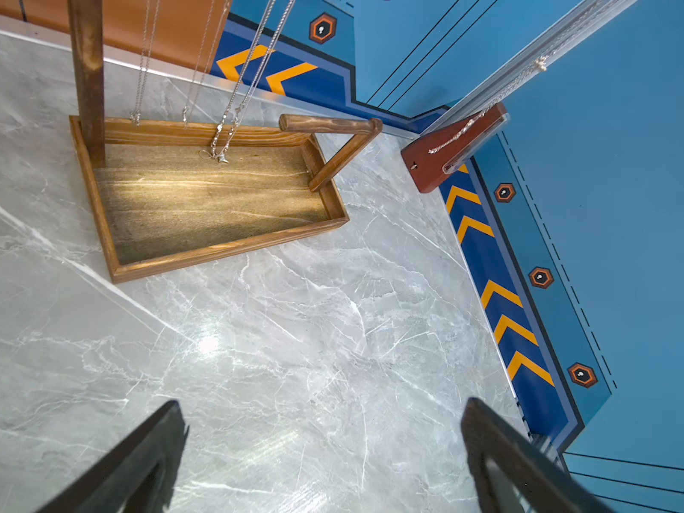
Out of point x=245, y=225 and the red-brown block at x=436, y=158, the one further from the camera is the red-brown block at x=436, y=158.
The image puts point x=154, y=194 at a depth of 31 cm.
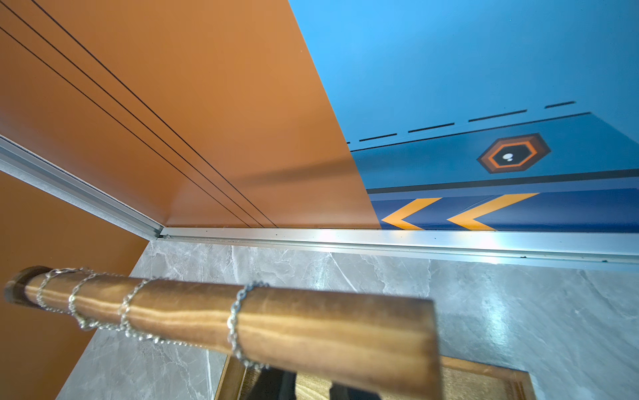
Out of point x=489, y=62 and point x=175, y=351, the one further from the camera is point x=175, y=351.
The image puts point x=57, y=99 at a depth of 28 cm.
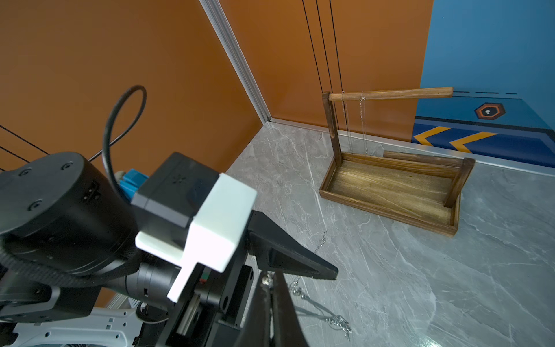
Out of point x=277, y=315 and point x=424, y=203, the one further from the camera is point x=424, y=203.
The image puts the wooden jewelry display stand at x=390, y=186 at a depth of 53 cm.
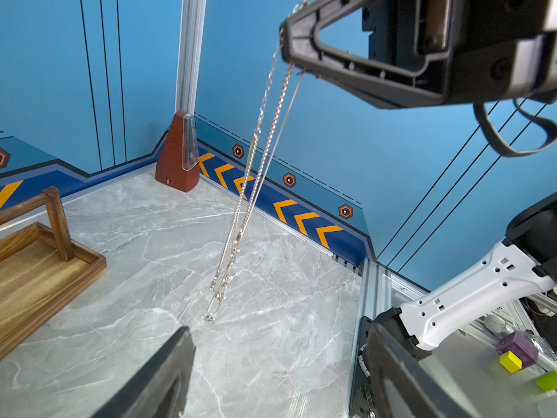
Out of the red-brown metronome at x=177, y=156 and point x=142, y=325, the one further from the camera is the red-brown metronome at x=177, y=156.
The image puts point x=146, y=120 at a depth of 69 cm.
